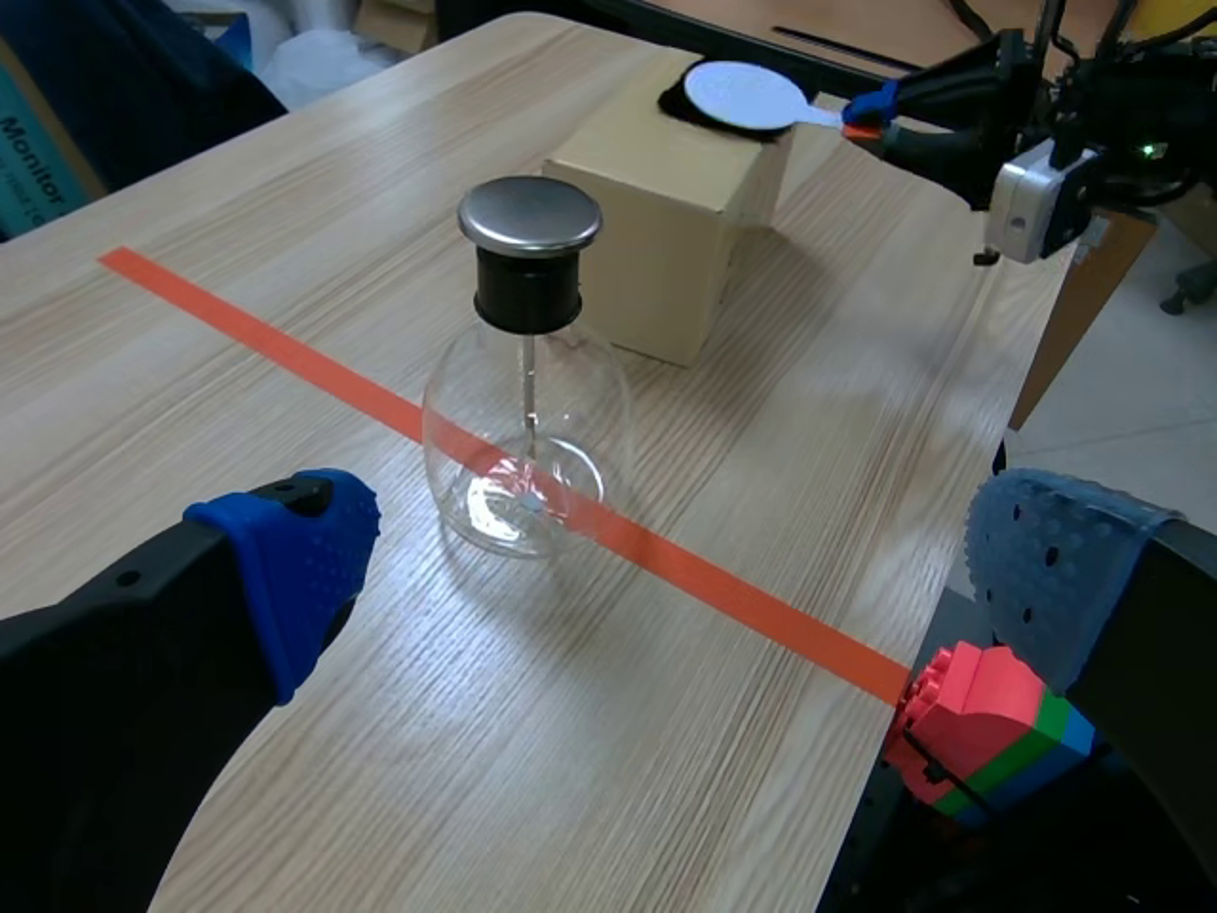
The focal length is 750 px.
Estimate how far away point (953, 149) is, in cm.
38.5
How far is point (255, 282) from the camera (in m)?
0.465
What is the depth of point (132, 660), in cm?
7.0
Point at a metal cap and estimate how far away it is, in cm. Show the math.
Position in the image: (518, 217)
Edges: (459, 217), (599, 217)
Size in pixels = 599 - 459 = 140 px
Physical size ≈ 4.7 cm
Distance = focal length * physical size / size in pixels = 750 * 4.7 / 140 = 25.2 cm
